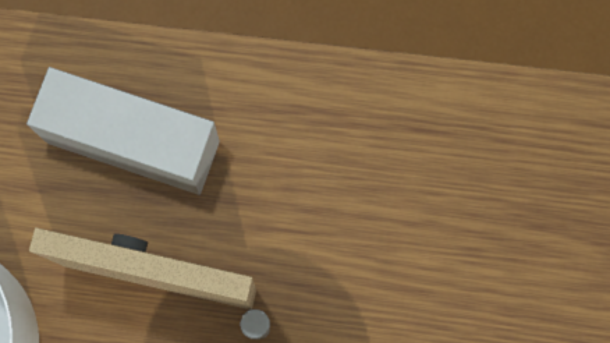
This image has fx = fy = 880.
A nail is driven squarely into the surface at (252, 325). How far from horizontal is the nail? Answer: approx. 90°
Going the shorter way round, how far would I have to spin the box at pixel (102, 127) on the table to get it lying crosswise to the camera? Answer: approx. 19°
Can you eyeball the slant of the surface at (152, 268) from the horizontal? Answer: approx. 0°
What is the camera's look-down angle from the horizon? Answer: approx. 78°
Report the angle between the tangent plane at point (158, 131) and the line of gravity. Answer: approx. 90°
